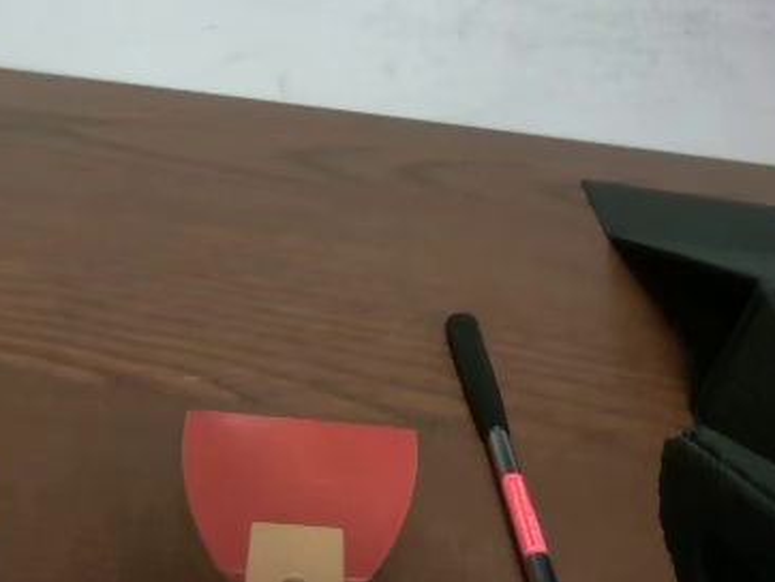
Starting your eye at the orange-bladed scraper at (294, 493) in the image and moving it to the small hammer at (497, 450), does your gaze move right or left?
Right
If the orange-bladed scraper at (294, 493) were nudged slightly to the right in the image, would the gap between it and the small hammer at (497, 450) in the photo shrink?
Yes
